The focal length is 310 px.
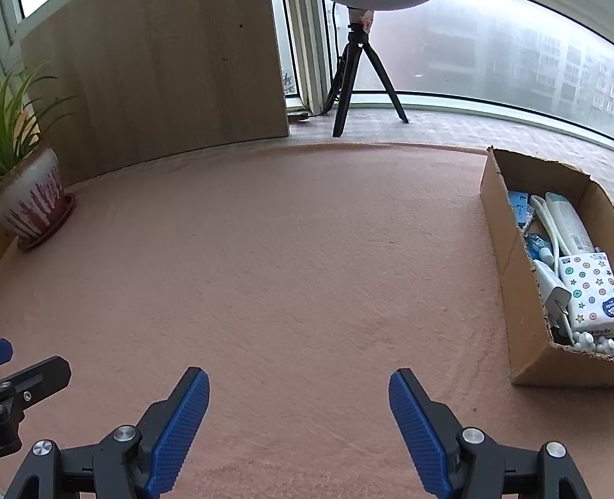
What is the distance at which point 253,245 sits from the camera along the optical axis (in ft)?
1.010

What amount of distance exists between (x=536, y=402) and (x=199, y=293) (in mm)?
304

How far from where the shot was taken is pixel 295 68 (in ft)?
1.742

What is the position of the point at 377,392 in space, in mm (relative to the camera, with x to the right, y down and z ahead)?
(50, 97, 191)

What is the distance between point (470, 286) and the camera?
0.245 m

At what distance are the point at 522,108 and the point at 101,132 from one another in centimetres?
88.3

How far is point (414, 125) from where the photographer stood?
0.494m

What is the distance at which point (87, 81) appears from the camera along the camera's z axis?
0.402m

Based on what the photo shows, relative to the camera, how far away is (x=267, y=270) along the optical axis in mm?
282

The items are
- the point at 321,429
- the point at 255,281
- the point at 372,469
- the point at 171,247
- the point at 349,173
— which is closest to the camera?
the point at 372,469

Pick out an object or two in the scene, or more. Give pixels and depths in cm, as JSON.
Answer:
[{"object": "long open brown cardboard box", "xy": [512, 295], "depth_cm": 21.0}, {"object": "black tripod", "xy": [347, 77], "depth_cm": 42.5}]

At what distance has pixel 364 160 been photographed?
0.402m

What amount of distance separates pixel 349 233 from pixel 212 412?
20.6 cm

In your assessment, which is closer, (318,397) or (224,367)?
(318,397)

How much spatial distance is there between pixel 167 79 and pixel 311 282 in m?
0.427

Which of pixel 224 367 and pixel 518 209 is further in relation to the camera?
pixel 518 209

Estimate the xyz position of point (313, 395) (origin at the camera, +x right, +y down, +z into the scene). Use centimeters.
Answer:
(0.5, 10.0, 19.5)

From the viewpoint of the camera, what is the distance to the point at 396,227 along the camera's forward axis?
1.004 feet
